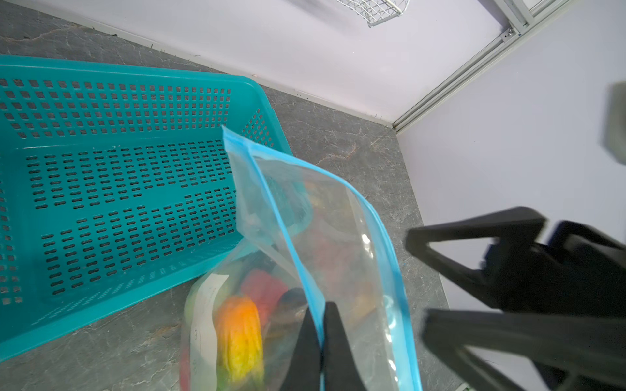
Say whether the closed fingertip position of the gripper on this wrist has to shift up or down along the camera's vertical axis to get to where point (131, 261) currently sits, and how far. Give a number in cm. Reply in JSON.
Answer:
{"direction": "down", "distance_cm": 3.4}

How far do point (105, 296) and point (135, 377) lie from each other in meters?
0.12

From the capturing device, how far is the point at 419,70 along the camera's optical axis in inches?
25.17

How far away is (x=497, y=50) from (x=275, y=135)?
2.117 ft

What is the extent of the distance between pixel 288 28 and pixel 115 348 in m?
0.57

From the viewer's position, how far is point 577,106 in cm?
48.0

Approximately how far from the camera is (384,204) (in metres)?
0.61

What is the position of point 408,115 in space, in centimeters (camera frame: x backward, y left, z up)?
(-79.2, -32.9, 26.0)

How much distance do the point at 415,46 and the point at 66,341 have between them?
0.80 m

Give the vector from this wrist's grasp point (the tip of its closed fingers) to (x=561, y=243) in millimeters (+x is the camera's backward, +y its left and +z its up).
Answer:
(-42, -152, 21)

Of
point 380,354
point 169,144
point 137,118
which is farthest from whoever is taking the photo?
point 169,144

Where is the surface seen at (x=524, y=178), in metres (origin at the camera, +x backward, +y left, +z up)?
(-0.544, -0.513, 0.034)

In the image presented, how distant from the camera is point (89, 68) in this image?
25.6cm

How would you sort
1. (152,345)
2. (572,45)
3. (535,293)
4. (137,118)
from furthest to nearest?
(572,45)
(137,118)
(152,345)
(535,293)

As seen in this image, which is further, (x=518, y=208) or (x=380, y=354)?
(x=518, y=208)

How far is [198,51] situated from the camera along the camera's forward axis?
0.47 meters

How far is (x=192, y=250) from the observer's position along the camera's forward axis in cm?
33.2

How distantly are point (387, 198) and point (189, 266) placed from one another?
525 mm

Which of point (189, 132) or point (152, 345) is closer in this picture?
point (152, 345)

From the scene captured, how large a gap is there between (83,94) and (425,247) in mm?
408

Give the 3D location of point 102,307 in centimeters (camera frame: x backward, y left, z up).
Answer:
(-19.4, 19.0, -9.5)

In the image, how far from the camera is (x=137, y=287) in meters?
0.21

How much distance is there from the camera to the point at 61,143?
0.29m

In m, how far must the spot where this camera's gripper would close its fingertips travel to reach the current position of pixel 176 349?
0.30

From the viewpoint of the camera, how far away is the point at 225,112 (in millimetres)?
397

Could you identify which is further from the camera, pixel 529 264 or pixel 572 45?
pixel 572 45

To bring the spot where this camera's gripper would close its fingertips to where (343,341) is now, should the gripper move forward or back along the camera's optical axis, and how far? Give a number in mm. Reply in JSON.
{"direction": "back", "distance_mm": 23}
